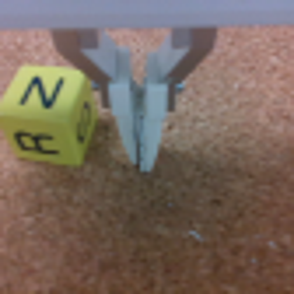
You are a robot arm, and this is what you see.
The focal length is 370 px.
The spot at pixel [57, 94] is 3cm above the tabletop.
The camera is 15cm above the tabletop.
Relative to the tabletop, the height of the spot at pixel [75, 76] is 3cm.
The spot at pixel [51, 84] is 3cm above the tabletop.
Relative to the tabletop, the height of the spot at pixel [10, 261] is 0cm.
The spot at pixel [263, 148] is 0cm above the tabletop.
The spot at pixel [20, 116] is 3cm above the tabletop.
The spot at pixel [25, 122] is 3cm above the tabletop.
